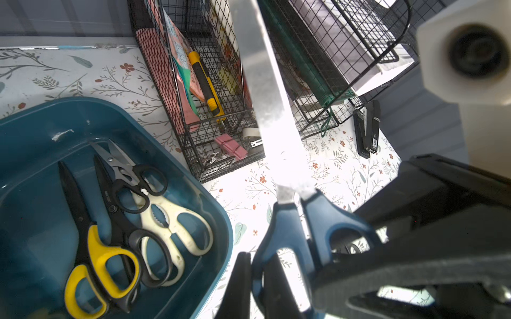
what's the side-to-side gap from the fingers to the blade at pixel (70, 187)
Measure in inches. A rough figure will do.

left by 9 in

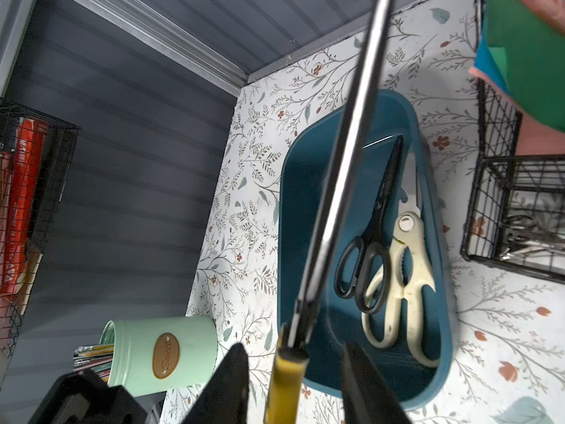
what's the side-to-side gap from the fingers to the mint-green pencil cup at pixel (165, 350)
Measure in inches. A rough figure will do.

left by 8 in

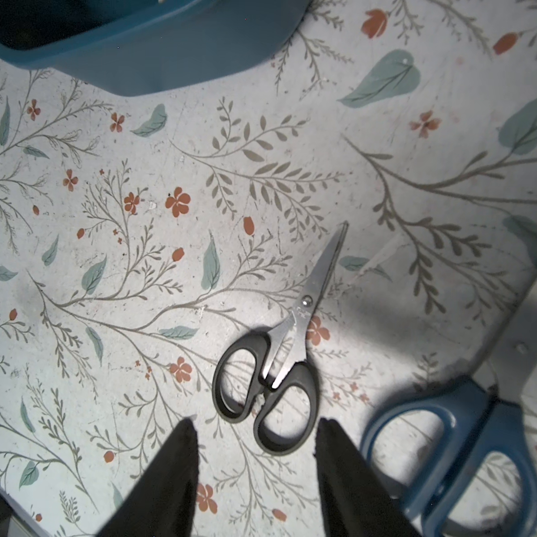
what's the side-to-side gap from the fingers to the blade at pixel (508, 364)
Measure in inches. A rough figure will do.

right by 4 in

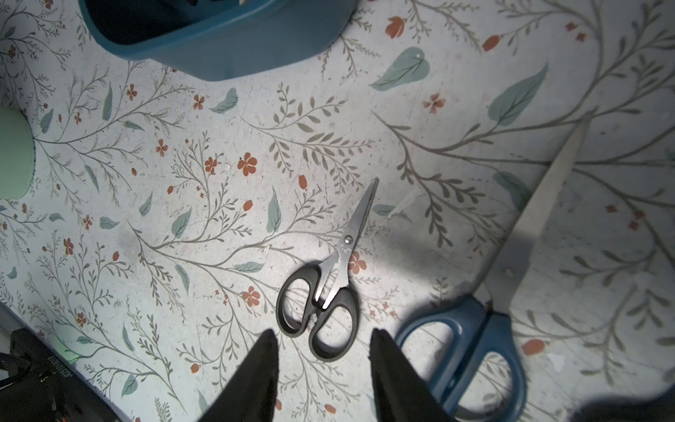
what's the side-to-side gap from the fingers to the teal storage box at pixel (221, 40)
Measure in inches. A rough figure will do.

left by 2 in

